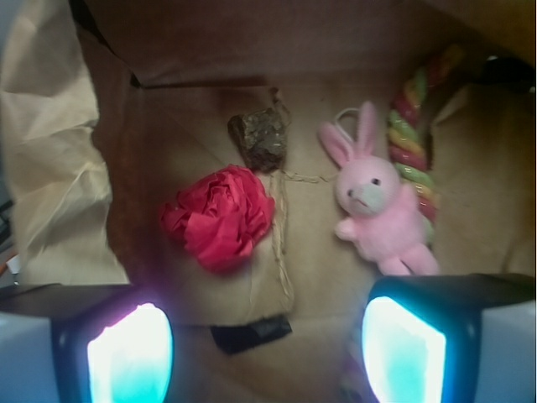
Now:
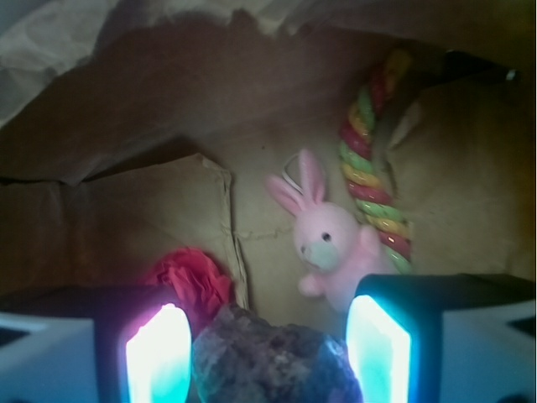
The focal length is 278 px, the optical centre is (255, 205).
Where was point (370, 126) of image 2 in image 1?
[422, 101]
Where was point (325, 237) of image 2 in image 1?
[374, 181]
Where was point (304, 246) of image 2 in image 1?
[352, 188]
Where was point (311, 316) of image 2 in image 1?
[336, 262]
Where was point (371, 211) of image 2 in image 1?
[409, 174]
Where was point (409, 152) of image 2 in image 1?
[447, 132]
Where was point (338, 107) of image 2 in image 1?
[393, 82]
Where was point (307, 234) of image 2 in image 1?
[356, 178]
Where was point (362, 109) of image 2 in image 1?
[418, 85]
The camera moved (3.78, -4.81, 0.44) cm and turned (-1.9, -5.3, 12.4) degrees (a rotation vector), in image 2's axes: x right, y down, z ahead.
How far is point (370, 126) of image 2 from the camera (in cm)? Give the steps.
Match in image 1: (422, 101)
Lens distortion: too large to triangulate
Depth by eye ≈ 14.5 cm
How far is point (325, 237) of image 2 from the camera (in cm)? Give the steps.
Match in image 1: (374, 181)
Lens distortion: small
Corrected for the turn = (374, 181) rotated by (1.9, 5.3, -12.4) degrees = (397, 141)
Shift in y = 141 - 237 = -96 px
Pixels from centre = 141 - 205 = -64 px
Depth = (focal length × move down - pixels from centre × move ahead) / shift = (278 × (-4.81) - (-64) × 0.44) / (-96) = (-1337.18 - (-28.16)) / (-96) = -1309.02 / (-96) = 13.6 cm
